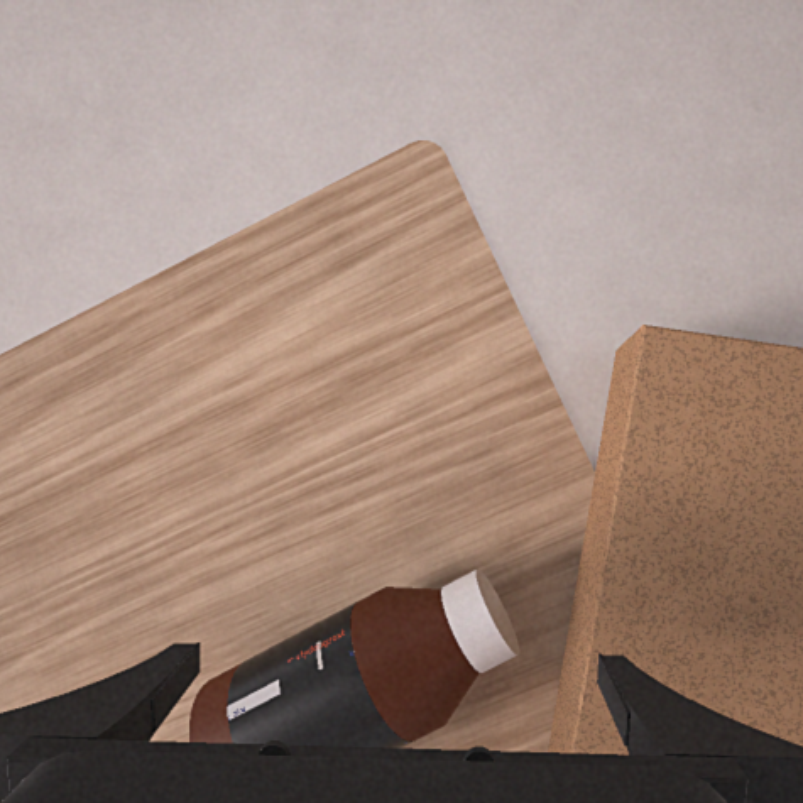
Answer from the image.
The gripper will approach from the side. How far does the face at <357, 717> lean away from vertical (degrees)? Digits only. 81
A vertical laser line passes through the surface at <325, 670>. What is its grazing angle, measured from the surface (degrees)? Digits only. 59
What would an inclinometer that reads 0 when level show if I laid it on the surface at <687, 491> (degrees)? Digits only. 0
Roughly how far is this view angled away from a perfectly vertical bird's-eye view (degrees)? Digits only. 12
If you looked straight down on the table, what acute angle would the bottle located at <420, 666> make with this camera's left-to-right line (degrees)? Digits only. 28
